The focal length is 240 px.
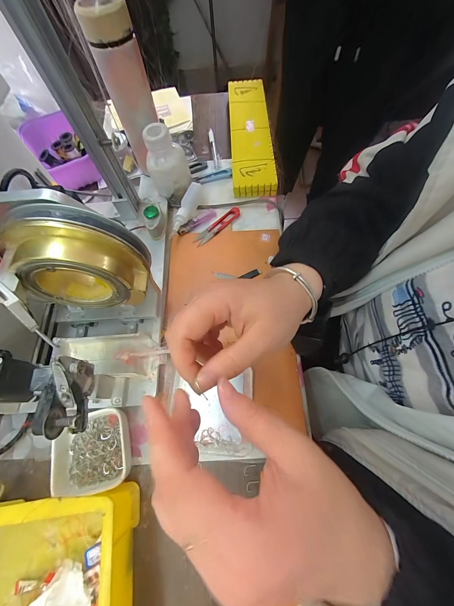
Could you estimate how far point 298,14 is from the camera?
0.590 m

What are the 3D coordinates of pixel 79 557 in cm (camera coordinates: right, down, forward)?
(-15.6, 26.8, 25.1)

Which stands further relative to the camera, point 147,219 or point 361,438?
point 147,219

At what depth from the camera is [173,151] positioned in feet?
1.249

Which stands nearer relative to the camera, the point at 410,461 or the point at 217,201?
the point at 410,461

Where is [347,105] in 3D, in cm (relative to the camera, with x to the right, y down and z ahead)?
(39.9, -65.3, 78.7)

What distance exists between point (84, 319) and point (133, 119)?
1.130 feet

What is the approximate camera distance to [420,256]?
206 mm

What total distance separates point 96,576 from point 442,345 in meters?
0.399

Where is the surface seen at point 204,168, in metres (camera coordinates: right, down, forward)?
(-0.045, -0.275, 0.486)

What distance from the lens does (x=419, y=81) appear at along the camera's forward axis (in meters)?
0.741

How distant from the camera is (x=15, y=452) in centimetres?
30.0

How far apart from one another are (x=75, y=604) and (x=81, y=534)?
5.0 cm

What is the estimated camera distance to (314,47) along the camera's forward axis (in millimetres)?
669

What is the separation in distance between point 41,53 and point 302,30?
725 millimetres

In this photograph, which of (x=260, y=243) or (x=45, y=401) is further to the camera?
(x=260, y=243)

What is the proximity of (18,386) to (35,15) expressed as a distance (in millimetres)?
345

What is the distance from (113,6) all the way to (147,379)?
0.456m

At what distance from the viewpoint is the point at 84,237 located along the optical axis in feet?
0.616

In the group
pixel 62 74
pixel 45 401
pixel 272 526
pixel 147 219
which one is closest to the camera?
pixel 272 526

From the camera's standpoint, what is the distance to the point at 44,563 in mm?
253

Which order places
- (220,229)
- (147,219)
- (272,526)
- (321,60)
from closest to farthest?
(272,526)
(147,219)
(220,229)
(321,60)

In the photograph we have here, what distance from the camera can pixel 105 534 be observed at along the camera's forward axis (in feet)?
0.674
